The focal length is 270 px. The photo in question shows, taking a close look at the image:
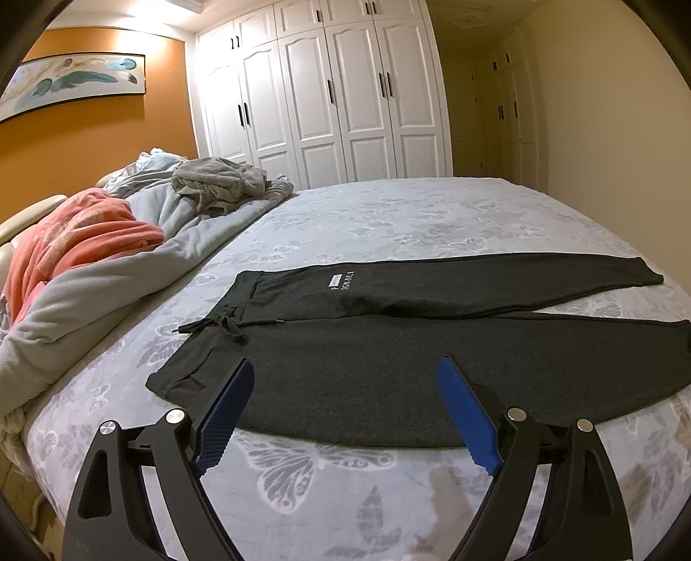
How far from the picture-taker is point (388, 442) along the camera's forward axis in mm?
190

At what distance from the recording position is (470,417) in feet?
0.26

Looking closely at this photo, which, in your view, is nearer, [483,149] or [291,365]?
[291,365]

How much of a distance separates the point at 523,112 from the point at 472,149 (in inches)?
48.90

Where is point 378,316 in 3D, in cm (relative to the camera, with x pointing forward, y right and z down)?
(34.1, 4.1, 3.4)

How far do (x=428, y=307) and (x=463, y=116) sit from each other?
4.12 m

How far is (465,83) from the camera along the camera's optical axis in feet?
9.24

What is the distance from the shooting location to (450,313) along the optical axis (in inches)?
12.38

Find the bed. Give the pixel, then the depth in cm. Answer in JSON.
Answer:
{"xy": [410, 216], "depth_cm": 73.5}

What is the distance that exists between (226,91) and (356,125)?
4.073ft

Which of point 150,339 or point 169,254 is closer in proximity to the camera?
point 150,339

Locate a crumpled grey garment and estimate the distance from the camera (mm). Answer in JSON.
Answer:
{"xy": [220, 181], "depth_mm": 1039}

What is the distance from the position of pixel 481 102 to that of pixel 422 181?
3.28m

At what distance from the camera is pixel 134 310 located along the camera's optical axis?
19.05 inches

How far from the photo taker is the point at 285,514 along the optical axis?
5.66 inches

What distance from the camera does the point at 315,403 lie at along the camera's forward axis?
0.23 meters

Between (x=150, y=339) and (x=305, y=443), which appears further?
(x=150, y=339)

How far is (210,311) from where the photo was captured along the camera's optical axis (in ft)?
1.38

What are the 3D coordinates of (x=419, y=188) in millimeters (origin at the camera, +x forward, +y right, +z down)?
(1109, 323, -452)
